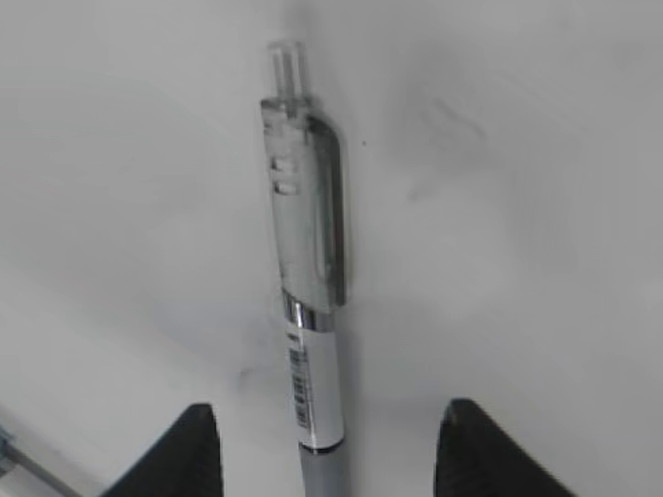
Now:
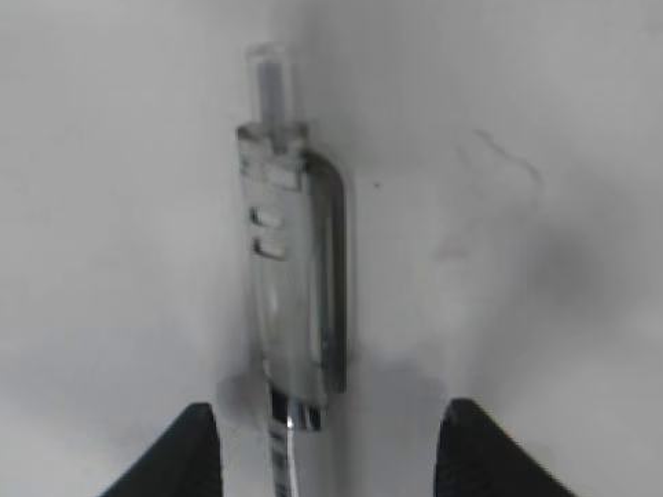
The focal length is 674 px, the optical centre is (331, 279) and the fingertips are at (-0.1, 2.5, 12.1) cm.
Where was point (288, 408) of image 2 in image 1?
[301, 314]
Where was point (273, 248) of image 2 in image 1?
[287, 187]
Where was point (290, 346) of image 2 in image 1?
[302, 265]
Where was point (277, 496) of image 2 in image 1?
[294, 386]
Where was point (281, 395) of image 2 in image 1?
[295, 304]
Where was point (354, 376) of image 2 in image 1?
[353, 291]
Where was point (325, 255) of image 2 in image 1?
[327, 196]
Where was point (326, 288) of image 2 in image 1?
[328, 220]
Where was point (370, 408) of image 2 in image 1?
[366, 321]
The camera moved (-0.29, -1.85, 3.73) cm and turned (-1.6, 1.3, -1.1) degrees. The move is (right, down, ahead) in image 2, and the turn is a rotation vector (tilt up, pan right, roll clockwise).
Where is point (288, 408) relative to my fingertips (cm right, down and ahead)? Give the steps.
In image 1: (301, 314)
Lens distortion: small
With the camera's turn undone = (301, 314) rotated by (1.6, -1.3, 1.1) degrees = (285, 294)
Parallax in y = 294 - 408 = -114 px
Pixels from centre = 294 - 279 = 15 px
Depth = (focal length * move down - pixels from centre * move ahead) / parallax = (674 * (-1.85) - 15 * 3.73) / (-114) = (-1246.9 - 55.95) / (-114) = -1302.85 / (-114) = 11.4 cm
Right of the camera = (x - centre x) * depth / focal length = (288 - 331) * 11.4 / 674 = -0.7 cm
Down from the camera = (y - centre y) * depth / focal length = (408 - 279) * 11.4 / 674 = 2.2 cm
Offset = (right, down, depth) - fingertips = (-0.7, 2.2, 11.4) - (-0.1, 2.5, 12.1) = (-0.6, -0.3, -0.7) cm
Between the fingers? yes
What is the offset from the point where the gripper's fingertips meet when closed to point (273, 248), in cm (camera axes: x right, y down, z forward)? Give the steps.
In image 1: (287, 187)
Lens distortion: small
With the camera's turn undone = (287, 187) rotated by (1.6, -1.3, 1.1) degrees = (273, 167)
Parallax in y = 167 - 248 = -81 px
Pixels from centre = 167 - 279 = -112 px
Depth = (focal length * move down - pixels from centre * move ahead) / parallax = (674 * (-1.85) - (-112) * 3.73) / (-81) = (-1246.9 - (-417.76)) / (-81) = -829.14 / (-81) = 10.2 cm
Right of the camera = (x - centre x) * depth / focal length = (273 - 331) * 10.2 / 674 = -0.9 cm
Down from the camera = (y - centre y) * depth / focal length = (248 - 279) * 10.2 / 674 = -0.5 cm
Offset = (right, down, depth) - fingertips = (-0.9, -0.5, 10.2) - (-0.1, 2.5, 12.1) = (-0.8, -3.0, -1.9) cm
Between the fingers? no
